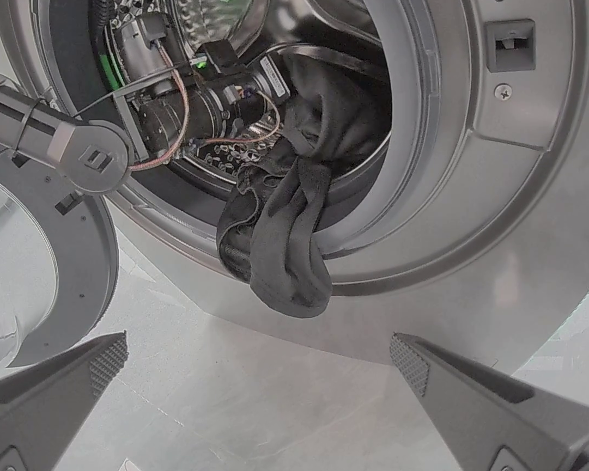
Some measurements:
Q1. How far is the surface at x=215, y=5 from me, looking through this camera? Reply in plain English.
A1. About 14.1 inches from the camera.

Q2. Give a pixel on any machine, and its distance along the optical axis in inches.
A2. x=262, y=363, 20.8 inches

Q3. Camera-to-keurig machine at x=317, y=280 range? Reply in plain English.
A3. I can't tell, because I don't see any keurig machine.

